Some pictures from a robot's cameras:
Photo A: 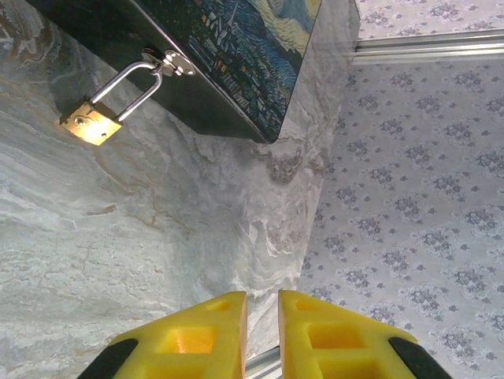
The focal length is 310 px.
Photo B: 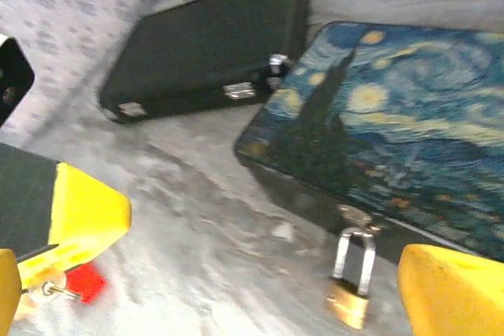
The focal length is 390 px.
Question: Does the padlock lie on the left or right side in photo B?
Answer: right

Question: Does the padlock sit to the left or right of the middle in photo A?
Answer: left

